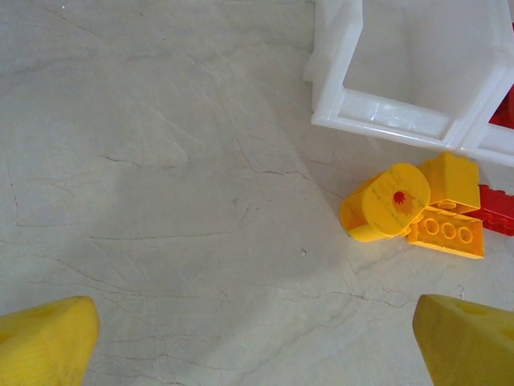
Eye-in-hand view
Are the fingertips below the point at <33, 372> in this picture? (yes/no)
no
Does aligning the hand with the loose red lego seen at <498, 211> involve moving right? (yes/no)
yes
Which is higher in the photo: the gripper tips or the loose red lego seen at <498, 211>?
the loose red lego seen at <498, 211>
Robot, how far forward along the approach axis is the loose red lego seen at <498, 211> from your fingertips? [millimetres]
141
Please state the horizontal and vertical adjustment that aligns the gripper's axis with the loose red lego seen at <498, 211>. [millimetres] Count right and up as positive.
(189, -45)
